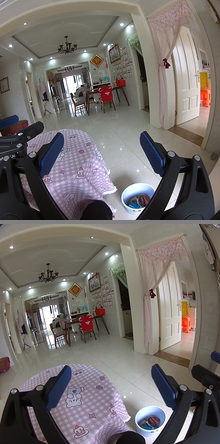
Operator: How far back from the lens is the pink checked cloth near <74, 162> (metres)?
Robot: About 0.40 meters.
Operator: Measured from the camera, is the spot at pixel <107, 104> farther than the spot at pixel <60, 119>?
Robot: Yes.
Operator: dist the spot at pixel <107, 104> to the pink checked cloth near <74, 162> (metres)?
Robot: About 3.50 meters.
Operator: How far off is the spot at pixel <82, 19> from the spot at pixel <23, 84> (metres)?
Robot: About 2.60 meters.
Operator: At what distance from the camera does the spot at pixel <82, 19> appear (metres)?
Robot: About 1.76 meters.
